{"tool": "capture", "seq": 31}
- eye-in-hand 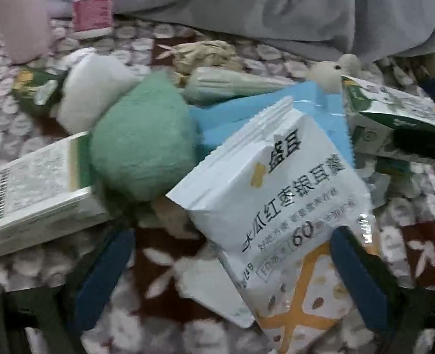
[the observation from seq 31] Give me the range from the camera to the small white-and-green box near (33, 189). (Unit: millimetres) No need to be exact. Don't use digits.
One hundred fifteen millimetres
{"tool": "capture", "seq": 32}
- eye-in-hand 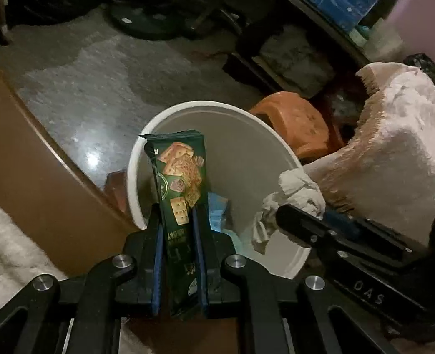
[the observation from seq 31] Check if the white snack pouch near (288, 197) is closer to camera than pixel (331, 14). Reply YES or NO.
YES
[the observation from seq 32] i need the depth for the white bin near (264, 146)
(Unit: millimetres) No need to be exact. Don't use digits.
Four hundred seven millimetres
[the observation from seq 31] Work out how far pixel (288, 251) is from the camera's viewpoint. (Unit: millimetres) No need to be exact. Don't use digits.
One hundred seven millimetres
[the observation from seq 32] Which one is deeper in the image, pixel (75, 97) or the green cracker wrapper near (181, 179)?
Pixel (75, 97)
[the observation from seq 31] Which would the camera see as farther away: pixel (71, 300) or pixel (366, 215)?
Pixel (366, 215)
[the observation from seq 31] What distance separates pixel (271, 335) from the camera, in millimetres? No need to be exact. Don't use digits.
One hundred three millimetres
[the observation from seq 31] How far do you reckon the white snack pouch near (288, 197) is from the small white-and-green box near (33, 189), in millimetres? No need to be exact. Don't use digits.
One hundred thirty-four millimetres
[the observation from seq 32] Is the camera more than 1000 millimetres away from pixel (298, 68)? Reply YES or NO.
NO
